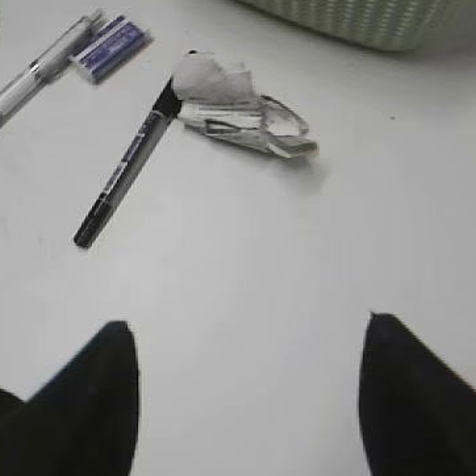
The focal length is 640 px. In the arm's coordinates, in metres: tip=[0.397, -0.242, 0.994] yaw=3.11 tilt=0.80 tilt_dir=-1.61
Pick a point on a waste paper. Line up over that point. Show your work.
Waste paper: pixel (237, 109)
Going straight down, the gripper lands at: (242, 441)
Error right in the picture: about -0.001 m
Error up in the picture: about 0.174 m
Picture right, in the arm's axes = (cos(yaw), sin(yaw)) = (cos(3.11), sin(3.11)) = (-1.000, 0.032)
Picture up, in the arm's axes = (-sin(yaw), cos(yaw)) = (-0.032, -1.000)
Move = error right * picture right + error up * picture up = -0.001 * (-1.000, 0.032) + 0.174 * (-0.032, -1.000) = (-0.005, -0.174) m
Target = tip + move = (0.397, -0.242) + (-0.005, -0.174) = (0.392, -0.416) m
Distance to move = sqrt((-0.005)^2 + (-0.174)^2) = 0.174 m
Lined up already (within 0.02 m)? 0.174 >= 0.02, so no
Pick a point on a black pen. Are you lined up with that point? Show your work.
Black pen: pixel (121, 167)
Going straight down, the gripper lands at: (242, 441)
Error right in the picture: about -0.065 m
Error up in the picture: about 0.142 m
Picture right, in the arm's axes = (cos(yaw), sin(yaw)) = (cos(3.11), sin(3.11)) = (-1.000, 0.032)
Picture up, in the arm's axes = (-sin(yaw), cos(yaw)) = (-0.032, -1.000)
Move = error right * picture right + error up * picture up = -0.065 * (-1.000, 0.032) + 0.142 * (-0.032, -1.000) = (0.060, -0.144) m
Target = tip + move = (0.397, -0.242) + (0.060, -0.144) = (0.457, -0.386) m
Distance to move = sqrt(0.060^2 + (-0.144)^2) = 0.156 m
Lined up (within 0.02 m)? 0.156 >= 0.02, so no
